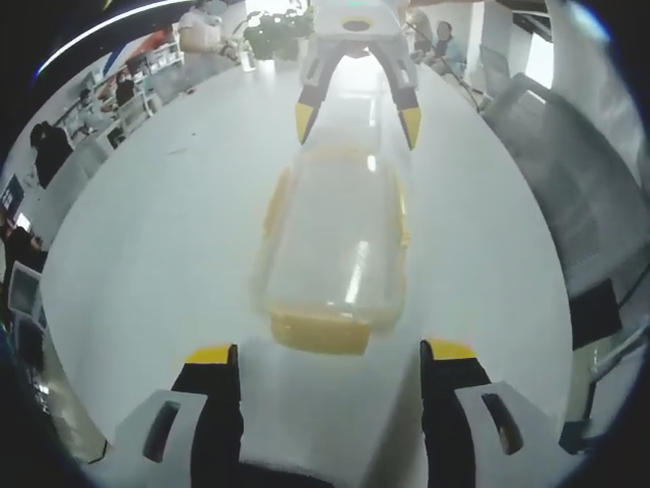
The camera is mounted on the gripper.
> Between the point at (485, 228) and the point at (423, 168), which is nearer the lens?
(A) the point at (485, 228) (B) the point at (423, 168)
A
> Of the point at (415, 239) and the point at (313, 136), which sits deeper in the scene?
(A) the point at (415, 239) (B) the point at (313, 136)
B
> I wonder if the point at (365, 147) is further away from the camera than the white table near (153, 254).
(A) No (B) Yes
B
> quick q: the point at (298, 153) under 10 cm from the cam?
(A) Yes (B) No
B
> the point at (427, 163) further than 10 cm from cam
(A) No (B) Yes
B
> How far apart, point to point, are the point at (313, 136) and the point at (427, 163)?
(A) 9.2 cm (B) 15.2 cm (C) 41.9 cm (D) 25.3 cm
B
